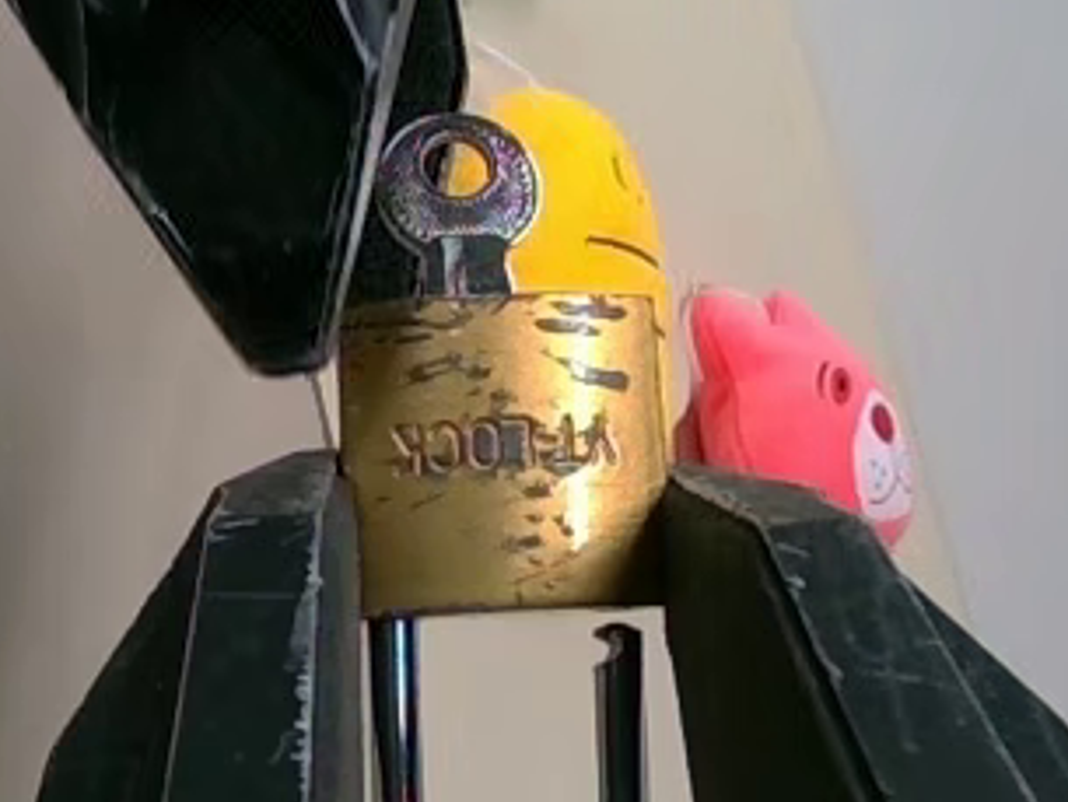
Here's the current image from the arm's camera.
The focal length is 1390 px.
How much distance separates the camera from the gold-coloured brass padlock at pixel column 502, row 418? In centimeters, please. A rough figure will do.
The camera is 10 cm from the gold-coloured brass padlock at pixel column 502, row 418.
